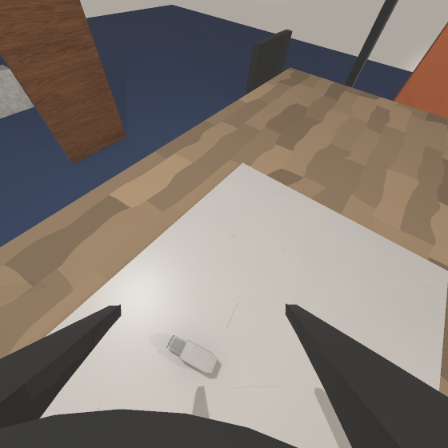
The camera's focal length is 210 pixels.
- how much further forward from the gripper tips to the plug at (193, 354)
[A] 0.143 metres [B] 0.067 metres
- [B]
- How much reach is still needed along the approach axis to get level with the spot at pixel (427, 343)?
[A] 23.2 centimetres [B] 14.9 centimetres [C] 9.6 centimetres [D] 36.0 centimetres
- [C]
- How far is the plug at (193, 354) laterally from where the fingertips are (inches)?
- Left: 0.6 inches.
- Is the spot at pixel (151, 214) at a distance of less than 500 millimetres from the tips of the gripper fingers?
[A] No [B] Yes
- [B]
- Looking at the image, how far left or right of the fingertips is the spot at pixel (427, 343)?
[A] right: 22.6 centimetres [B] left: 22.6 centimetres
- [A]
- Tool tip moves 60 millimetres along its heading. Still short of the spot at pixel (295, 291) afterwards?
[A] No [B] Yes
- [B]
